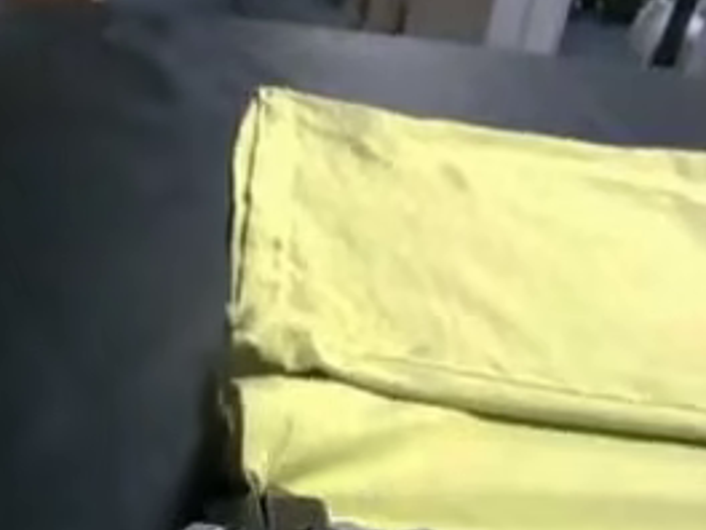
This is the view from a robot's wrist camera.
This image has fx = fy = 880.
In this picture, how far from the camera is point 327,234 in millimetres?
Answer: 364 millimeters
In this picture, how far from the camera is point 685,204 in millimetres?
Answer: 430 millimeters
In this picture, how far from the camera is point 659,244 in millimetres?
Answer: 402 millimeters
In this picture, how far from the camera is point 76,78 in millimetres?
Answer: 479 millimeters
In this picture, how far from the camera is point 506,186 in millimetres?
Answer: 421 millimeters
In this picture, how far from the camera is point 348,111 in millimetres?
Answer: 458 millimeters
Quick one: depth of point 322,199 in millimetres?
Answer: 387 millimeters
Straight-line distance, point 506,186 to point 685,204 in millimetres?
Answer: 83 millimeters
